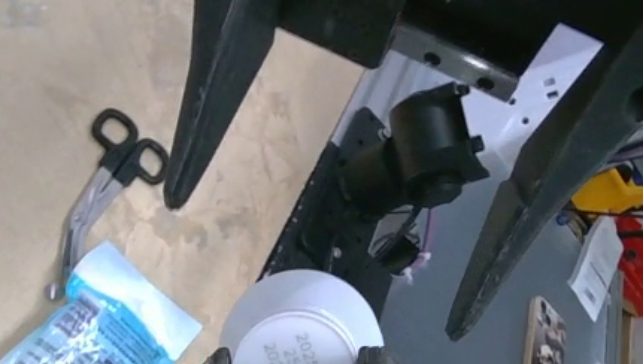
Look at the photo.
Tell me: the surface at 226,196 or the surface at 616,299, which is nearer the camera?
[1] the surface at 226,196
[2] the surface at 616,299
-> [1]
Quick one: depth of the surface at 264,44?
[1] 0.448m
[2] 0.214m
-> [2]
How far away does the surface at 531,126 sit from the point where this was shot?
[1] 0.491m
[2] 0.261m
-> [1]
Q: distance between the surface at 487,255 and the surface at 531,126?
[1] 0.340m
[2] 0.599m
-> [1]
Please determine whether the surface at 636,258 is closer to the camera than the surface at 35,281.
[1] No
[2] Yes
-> [1]
